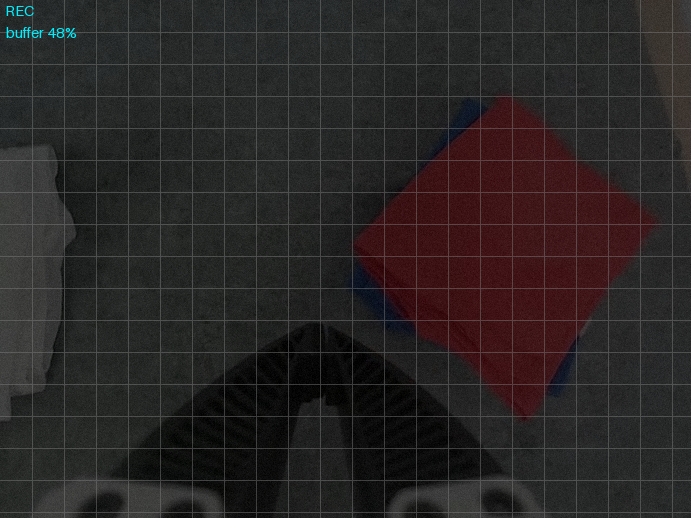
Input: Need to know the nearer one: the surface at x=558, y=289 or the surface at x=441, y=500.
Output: The surface at x=441, y=500
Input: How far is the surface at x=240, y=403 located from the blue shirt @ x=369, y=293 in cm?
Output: 21.3 centimeters
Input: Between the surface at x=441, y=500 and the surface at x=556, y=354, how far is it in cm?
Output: 25.7 centimeters
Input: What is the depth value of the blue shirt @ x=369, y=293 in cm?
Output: 31.2 centimeters
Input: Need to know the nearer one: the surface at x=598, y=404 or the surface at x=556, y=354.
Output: The surface at x=556, y=354
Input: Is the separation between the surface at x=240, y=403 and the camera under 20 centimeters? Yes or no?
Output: Yes
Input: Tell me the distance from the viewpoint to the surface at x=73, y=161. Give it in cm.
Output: 30.3 centimeters
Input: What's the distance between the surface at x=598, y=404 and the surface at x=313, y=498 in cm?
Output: 21.3 centimeters
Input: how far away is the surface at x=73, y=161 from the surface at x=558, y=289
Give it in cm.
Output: 31.6 centimeters
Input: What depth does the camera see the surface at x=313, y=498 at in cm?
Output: 29.9 centimeters
